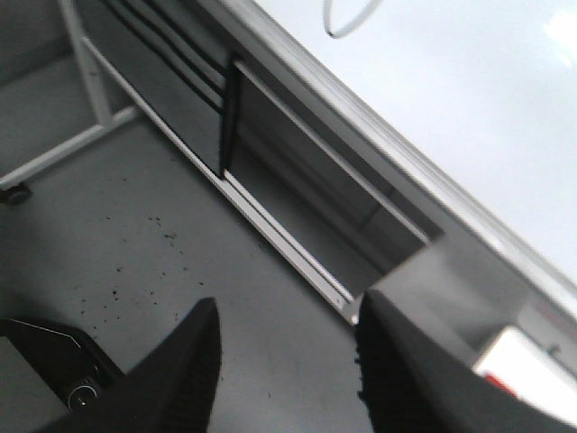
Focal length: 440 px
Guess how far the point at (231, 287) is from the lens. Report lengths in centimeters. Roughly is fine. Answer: 108 cm
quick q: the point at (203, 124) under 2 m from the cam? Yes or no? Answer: Yes
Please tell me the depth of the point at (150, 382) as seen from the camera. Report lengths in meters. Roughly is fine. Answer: 0.08 m
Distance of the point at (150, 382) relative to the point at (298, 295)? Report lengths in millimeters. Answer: 1041 mm
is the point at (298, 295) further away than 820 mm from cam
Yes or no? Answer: Yes
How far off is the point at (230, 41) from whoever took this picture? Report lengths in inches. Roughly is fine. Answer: 19 in
